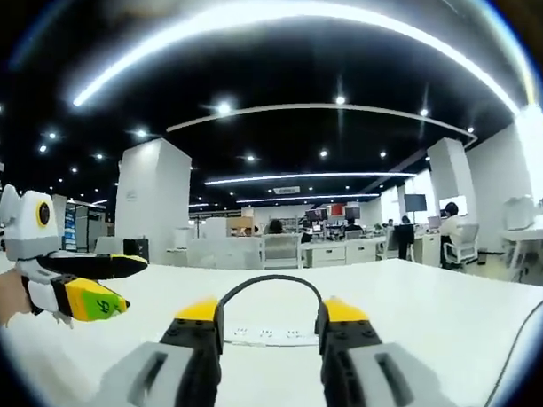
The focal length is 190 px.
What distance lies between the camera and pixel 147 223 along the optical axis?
218.8 centimetres

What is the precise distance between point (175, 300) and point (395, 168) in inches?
233.44

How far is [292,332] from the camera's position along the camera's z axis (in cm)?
24.3

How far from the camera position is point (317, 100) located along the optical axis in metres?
2.537

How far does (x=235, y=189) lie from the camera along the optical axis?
4920 mm

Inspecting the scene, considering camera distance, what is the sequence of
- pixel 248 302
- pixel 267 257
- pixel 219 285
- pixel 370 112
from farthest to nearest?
1. pixel 370 112
2. pixel 267 257
3. pixel 219 285
4. pixel 248 302

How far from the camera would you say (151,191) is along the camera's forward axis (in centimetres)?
226.1

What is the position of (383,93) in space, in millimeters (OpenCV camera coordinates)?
(1713, -1710, 2124)

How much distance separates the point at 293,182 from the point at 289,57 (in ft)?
11.114

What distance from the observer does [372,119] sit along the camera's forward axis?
2877 mm

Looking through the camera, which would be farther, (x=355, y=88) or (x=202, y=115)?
(x=202, y=115)

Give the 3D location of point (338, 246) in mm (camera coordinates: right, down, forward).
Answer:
(754, 473, 1972)

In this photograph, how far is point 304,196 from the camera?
5.017 meters

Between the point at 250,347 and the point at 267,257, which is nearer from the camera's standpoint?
the point at 250,347

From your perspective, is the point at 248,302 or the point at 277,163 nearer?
the point at 248,302

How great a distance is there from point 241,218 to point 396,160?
14.287 ft

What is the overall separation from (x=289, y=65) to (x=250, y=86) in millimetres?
638

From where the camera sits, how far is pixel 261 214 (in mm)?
5298

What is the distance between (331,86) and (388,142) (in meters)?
2.230

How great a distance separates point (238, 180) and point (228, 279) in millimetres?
4291

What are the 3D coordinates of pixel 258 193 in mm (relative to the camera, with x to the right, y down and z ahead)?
(-338, -257, 4927)

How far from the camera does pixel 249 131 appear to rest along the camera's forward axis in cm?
337.9

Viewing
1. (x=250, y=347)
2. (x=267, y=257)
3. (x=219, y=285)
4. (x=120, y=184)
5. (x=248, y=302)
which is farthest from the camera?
(x=120, y=184)
